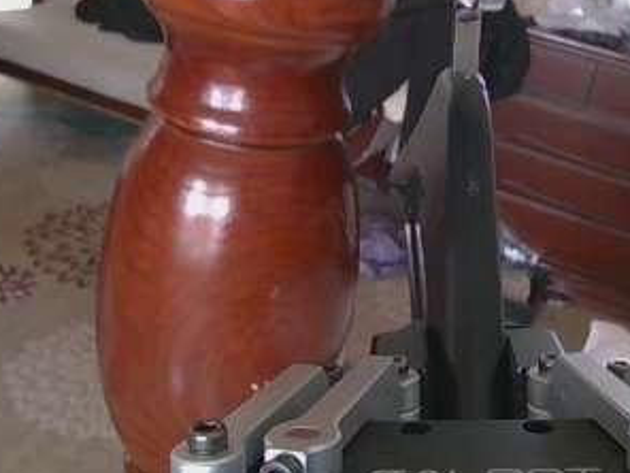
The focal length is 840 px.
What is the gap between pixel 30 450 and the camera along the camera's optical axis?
191.5 cm

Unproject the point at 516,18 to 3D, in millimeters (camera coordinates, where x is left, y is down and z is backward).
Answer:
(-661, -718, -2658)

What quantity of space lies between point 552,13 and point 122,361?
270.3cm

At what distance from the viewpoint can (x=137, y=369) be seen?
10.09 inches

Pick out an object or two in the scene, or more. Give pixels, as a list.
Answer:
- thin black clothes hanger [452,209]

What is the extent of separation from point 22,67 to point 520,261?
2.00 meters

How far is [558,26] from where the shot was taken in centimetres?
270.0

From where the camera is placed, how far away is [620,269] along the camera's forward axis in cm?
286.5

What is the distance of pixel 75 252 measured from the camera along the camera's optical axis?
2669mm

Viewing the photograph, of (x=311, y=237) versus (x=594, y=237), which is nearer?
(x=311, y=237)

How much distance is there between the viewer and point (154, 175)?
0.24 m

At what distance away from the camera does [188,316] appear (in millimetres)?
243

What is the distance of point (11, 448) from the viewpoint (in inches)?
75.32

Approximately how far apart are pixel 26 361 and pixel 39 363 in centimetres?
3.0

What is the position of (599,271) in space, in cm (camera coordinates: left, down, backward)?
(-100.6, 12.6, -290.0)

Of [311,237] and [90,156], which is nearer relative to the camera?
[311,237]

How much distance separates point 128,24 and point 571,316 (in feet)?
6.96
